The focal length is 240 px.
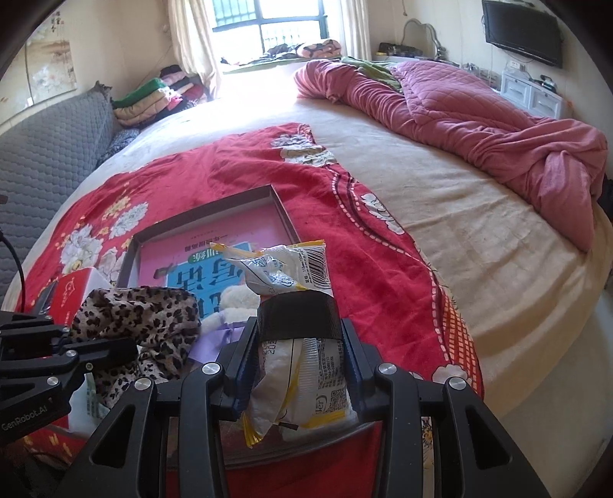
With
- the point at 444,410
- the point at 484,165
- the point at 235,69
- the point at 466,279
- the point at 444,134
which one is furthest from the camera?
the point at 235,69

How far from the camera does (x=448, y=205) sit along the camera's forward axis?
0.961ft

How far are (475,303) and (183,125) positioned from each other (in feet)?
4.217

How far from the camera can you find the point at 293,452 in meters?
0.115

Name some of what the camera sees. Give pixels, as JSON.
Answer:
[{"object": "black band", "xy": [296, 316]}, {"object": "white-and-yellow packet", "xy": [290, 276]}]

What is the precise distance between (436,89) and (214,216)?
24.95 inches

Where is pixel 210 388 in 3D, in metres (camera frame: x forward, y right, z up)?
(0.069, -0.032, -0.043)

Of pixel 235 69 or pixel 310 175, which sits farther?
pixel 235 69

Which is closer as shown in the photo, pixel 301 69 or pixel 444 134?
pixel 444 134

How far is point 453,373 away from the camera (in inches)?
5.84

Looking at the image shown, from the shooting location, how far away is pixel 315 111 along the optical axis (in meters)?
0.701

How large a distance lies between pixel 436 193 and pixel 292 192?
225 mm

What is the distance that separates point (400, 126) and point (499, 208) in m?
0.338

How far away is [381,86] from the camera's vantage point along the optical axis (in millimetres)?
590

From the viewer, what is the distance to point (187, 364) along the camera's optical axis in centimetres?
12.1

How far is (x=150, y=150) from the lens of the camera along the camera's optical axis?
0.742 m

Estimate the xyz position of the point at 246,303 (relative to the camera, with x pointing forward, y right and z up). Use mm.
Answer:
(152, -37, -27)

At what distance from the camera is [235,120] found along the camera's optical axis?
757 mm
